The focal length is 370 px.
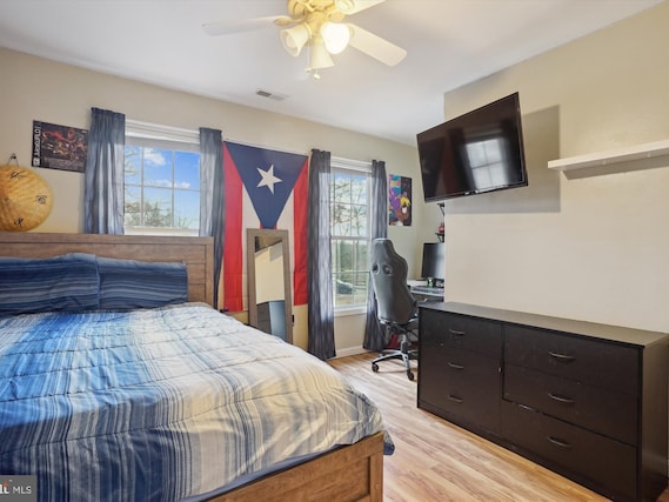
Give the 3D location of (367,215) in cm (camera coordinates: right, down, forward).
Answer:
(39, -42, 437)

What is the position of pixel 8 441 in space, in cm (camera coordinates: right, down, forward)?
(-75, 44, 85)

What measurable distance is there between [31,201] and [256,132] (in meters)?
1.84

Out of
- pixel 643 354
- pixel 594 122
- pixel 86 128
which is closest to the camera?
pixel 643 354

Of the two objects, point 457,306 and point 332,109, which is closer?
point 457,306

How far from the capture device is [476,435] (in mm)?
2375

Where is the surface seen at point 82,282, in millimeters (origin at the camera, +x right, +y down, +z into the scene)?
(-1615, 203, 2358)

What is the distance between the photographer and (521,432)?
7.04 ft

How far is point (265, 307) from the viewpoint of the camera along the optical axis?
3.49 m

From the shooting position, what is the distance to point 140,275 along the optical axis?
2.60 m

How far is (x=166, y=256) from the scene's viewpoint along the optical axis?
289 centimetres

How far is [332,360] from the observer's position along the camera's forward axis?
393 cm

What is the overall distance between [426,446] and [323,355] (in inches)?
67.1

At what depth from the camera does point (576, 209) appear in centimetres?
236

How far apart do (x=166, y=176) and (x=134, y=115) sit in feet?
1.69

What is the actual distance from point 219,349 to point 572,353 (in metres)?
1.77

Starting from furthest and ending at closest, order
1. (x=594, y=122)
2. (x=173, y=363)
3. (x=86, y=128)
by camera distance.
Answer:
(x=86, y=128) → (x=594, y=122) → (x=173, y=363)

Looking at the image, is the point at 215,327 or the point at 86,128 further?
the point at 86,128

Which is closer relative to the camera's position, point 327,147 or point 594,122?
point 594,122

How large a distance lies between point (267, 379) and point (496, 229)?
2227mm

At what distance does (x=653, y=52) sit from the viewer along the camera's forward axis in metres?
2.06

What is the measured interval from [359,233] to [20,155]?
3072 mm

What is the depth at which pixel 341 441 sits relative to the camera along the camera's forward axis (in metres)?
1.29
